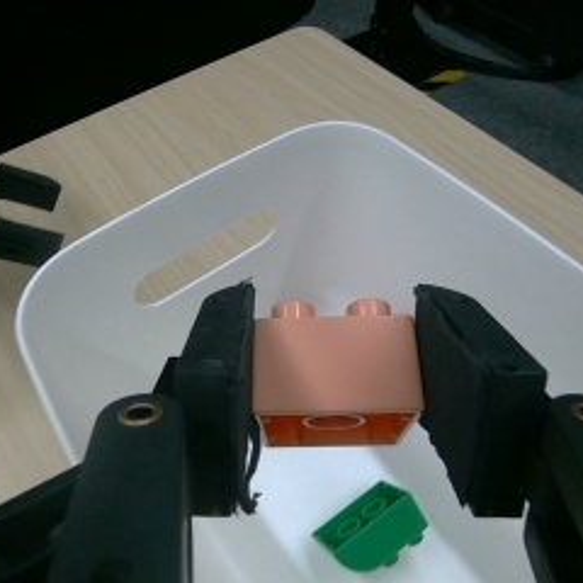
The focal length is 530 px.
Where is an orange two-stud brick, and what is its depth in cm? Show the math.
Location: (331, 377)
Opposite edges: (337, 317), (337, 445)
Size in pixels = 445 - 317 = 128 px
Physical size ~ 2.5 cm
Depth = focal length * physical size / size in pixels = 530 * 2.5 / 128 = 10.4 cm
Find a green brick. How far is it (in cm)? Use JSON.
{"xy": [372, 523], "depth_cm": 25.4}
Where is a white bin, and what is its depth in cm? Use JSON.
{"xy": [54, 353], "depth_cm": 20.8}
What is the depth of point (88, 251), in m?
0.21
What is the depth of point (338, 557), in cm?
25.3
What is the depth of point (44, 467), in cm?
30.7
